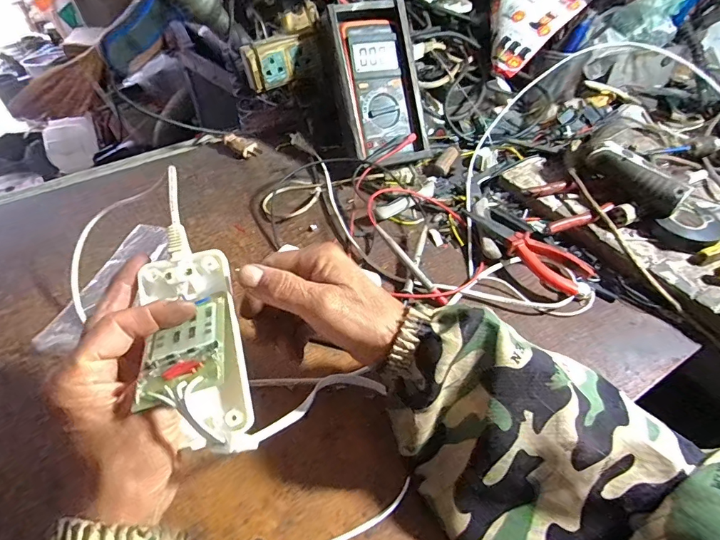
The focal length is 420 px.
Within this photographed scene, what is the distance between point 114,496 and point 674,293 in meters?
0.51

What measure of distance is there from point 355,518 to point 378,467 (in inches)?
1.58

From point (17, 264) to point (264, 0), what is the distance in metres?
0.44

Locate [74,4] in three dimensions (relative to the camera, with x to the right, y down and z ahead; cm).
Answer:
(-141.1, -131.3, 209.5)

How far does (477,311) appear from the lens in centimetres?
29.0

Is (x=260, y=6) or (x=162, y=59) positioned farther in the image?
(x=162, y=59)

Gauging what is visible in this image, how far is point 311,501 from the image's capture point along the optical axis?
0.32 m

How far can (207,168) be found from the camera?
611 millimetres

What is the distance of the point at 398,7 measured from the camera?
1.813ft

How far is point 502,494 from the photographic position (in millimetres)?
289

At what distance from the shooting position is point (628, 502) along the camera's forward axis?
28.1 cm

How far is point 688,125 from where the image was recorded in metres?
0.66

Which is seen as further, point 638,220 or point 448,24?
point 448,24

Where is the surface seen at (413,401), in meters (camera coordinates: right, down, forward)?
(0.036, 0.087, 0.281)

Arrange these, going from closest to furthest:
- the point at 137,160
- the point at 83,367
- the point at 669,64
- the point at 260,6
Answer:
1. the point at 83,367
2. the point at 260,6
3. the point at 137,160
4. the point at 669,64

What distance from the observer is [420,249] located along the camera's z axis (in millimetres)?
475

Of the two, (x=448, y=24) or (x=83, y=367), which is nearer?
(x=83, y=367)

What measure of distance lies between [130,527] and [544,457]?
24.9 cm

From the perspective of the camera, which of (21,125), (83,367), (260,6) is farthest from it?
(21,125)

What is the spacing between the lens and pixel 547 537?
28.9 cm

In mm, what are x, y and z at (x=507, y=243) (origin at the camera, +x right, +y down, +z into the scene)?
(165, -29, 472)

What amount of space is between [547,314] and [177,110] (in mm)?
1637

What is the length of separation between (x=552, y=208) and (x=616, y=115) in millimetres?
283
